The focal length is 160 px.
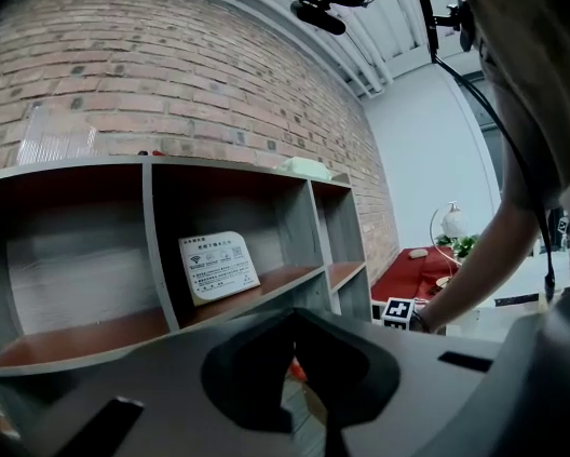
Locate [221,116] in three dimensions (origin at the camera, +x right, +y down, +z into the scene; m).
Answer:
(-0.182, -0.321, 0.397)

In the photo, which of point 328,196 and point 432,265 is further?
point 432,265

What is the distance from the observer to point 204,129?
360mm

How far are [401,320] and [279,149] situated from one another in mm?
601

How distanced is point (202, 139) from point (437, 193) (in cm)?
204.7

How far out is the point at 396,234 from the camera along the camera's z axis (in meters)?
1.600

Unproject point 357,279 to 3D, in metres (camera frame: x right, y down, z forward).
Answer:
(0.274, 0.192, 0.565)

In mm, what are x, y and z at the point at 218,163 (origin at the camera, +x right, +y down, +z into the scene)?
(-99, -97, 226)

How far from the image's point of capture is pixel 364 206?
38.91 inches

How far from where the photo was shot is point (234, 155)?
1.358 ft

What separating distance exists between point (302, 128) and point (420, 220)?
166.0 centimetres

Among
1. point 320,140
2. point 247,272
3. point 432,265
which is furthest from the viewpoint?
point 432,265

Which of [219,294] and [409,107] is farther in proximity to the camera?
[409,107]

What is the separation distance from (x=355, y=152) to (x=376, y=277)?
896 millimetres

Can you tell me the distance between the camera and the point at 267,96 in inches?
21.01

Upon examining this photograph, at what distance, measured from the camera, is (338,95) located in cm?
112.4

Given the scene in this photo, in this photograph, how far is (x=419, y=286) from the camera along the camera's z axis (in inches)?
26.16

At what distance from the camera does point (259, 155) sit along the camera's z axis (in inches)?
18.58

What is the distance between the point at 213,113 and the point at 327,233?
0.566m

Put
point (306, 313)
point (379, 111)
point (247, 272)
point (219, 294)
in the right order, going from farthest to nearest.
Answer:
point (379, 111)
point (247, 272)
point (219, 294)
point (306, 313)

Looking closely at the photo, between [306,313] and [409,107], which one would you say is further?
[409,107]

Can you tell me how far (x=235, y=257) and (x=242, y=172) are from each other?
0.507 ft

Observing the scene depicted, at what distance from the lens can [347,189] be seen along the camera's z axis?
0.547 metres
